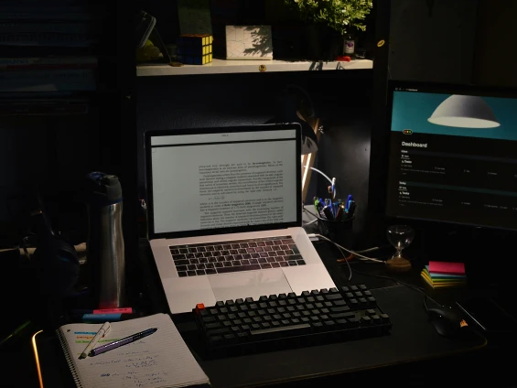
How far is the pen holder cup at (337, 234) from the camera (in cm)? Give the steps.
Edges: (319, 232), (352, 232)
Actual span ≈ 9.5 cm
Apparent span = 352 - 319 = 33 px
Focal length ≈ 690 px
Depth = focal length · actual span / apparent span = 690 · 9.5 / 33 = 198.6 cm
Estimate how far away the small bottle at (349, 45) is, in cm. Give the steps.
Edges: (350, 34), (348, 56)
Actual span ≈ 6.0 cm
Apparent span = √((350 - 348)² + (56 - 34)²) = 22 px
Depth = focal length · actual span / apparent span = 690 · 6.0 / 22 = 188.2 cm
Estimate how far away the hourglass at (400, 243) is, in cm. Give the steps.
Edges: (400, 224), (399, 272)
Actual span ≈ 12.7 cm
Apparent span = √((400 - 399)² + (272 - 224)²) = 48 px
Depth = focal length · actual span / apparent span = 690 · 12.7 / 48 = 182.6 cm
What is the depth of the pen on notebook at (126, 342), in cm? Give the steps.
Edges: (88, 354), (157, 329)
Actual span ≈ 14.9 cm
Apparent span = √((157 - 88)² + (354 - 329)²) = 73 px
Depth = focal length · actual span / apparent span = 690 · 14.9 / 73 = 140.8 cm
